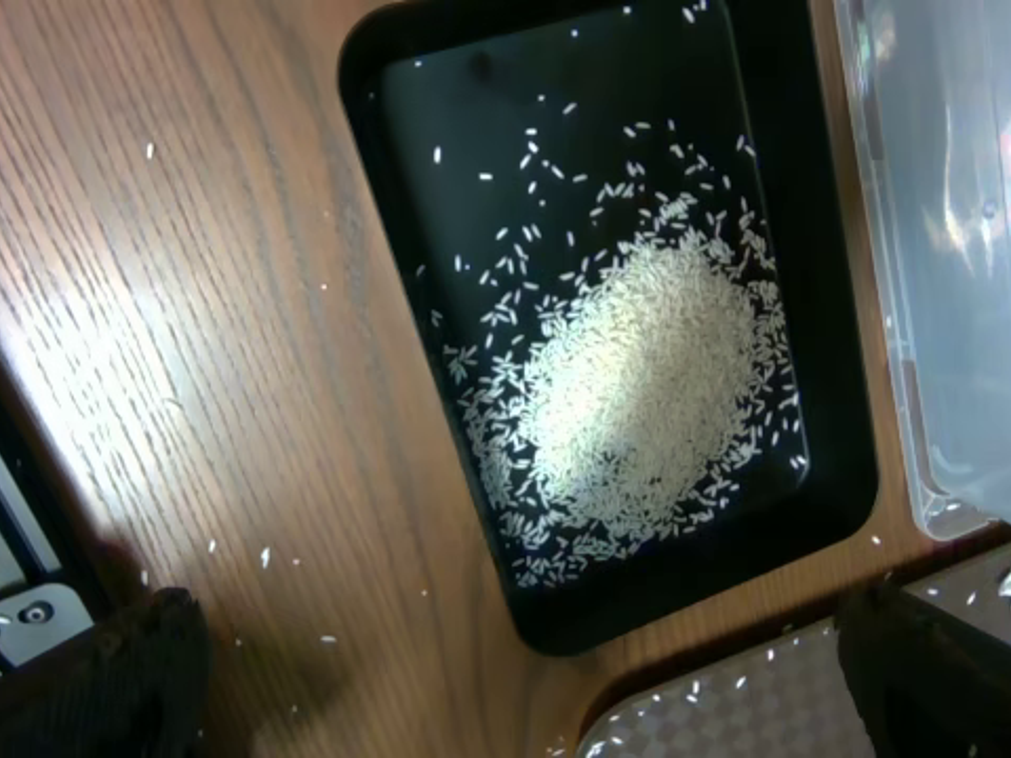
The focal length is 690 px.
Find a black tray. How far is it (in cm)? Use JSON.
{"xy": [453, 64], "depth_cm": 27.8}
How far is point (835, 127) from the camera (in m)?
0.32
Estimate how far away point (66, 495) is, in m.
0.28
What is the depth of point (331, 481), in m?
0.31
